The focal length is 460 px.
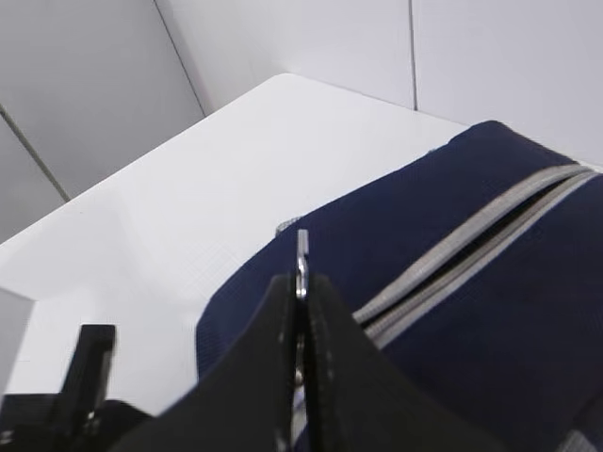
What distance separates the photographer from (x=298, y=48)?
82.4 cm

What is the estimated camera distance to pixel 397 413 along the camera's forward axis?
0.063m

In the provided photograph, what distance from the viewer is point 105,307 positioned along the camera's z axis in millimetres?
548

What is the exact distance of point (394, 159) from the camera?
607 millimetres

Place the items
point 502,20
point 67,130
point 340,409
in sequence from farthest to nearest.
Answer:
point 67,130, point 502,20, point 340,409

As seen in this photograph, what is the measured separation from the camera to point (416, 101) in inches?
26.49

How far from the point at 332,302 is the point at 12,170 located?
104.4 centimetres

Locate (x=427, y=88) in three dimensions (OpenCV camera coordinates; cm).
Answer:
(17.1, -16.7, 64.1)

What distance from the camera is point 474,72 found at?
1.848ft

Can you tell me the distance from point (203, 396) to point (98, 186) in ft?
2.518

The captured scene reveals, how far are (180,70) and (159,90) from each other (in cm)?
8.9

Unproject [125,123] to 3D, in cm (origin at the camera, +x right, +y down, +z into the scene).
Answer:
(-43.4, -20.7, 113.5)

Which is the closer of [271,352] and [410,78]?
[271,352]

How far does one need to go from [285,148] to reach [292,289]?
1.978 feet

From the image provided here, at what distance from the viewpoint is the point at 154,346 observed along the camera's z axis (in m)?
0.482

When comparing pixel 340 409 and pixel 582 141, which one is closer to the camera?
pixel 340 409

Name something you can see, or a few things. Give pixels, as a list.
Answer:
- zipper (470, 250)

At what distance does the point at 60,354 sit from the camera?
1.657 ft
